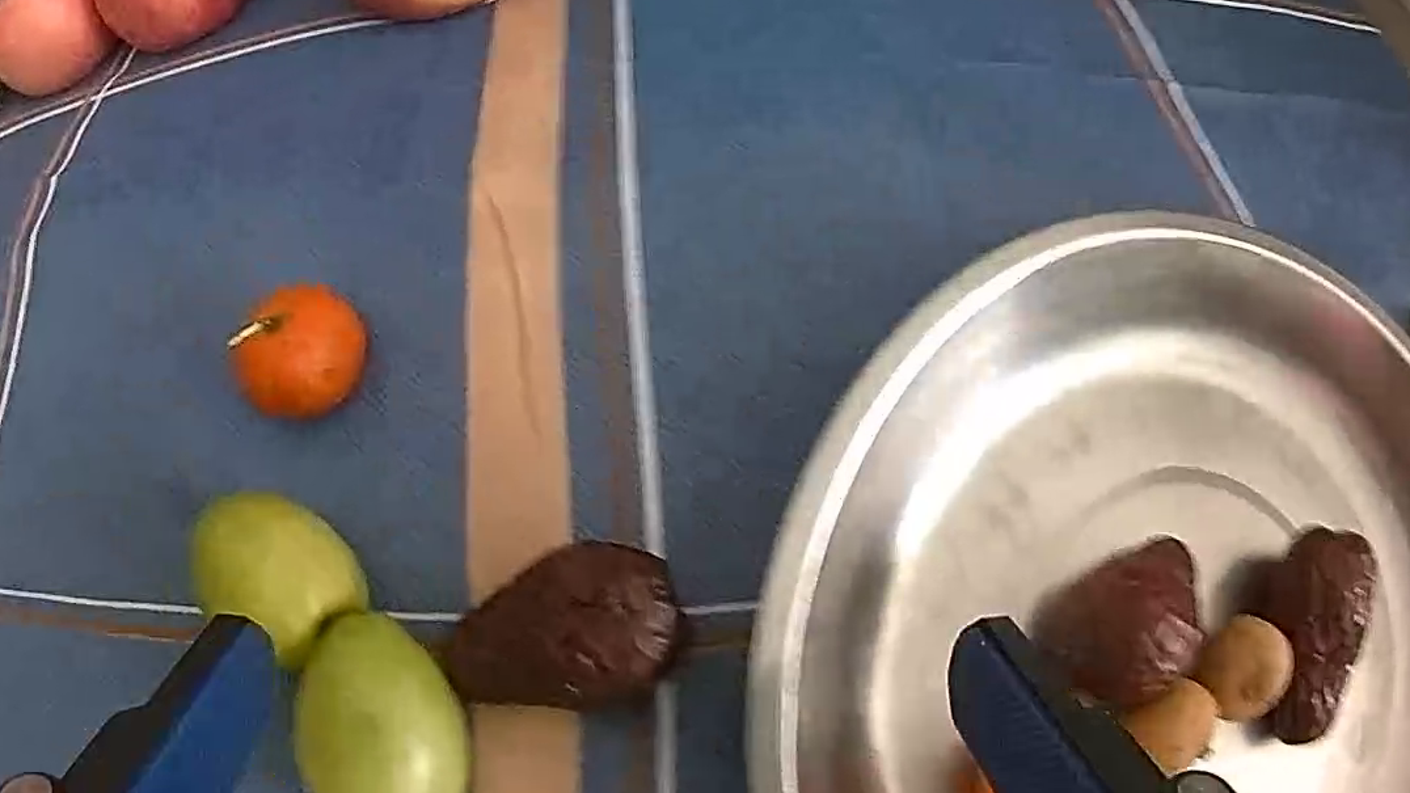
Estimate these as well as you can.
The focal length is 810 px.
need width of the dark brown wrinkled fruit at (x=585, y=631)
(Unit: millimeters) ~33 mm
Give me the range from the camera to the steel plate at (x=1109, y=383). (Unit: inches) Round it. ~7 in
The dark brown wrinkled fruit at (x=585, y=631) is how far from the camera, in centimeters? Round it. ~16 cm
